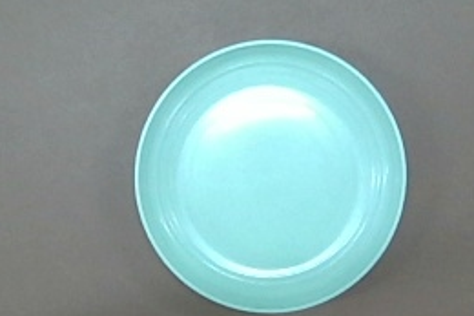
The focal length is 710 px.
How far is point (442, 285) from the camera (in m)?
0.549
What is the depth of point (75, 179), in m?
0.534
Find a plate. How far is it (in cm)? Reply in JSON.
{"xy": [270, 163], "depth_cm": 52.8}
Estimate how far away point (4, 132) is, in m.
0.528
